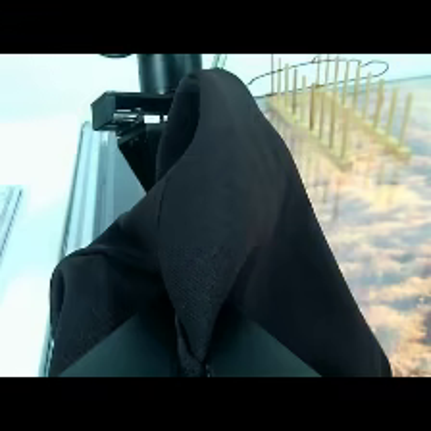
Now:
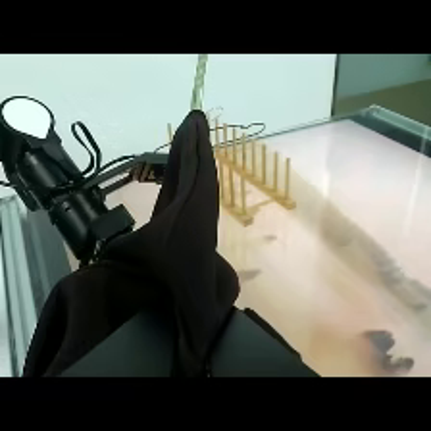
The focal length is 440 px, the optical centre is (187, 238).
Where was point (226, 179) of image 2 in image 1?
[325, 120]
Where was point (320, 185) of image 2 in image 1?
out of view
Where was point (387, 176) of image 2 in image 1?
out of view
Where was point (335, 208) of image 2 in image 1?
out of view
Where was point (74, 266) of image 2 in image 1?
[141, 197]
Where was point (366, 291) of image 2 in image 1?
out of view
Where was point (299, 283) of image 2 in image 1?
[401, 239]
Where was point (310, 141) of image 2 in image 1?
out of view
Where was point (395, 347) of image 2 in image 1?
out of view
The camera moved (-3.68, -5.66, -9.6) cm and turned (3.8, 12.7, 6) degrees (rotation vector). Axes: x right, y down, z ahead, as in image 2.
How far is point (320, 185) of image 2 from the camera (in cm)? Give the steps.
Same point in image 1: out of view, so can't triangulate
Depth: about 102.2 cm
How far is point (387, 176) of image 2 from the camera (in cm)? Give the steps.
Same point in image 1: out of view, so can't triangulate
Depth: about 103.7 cm
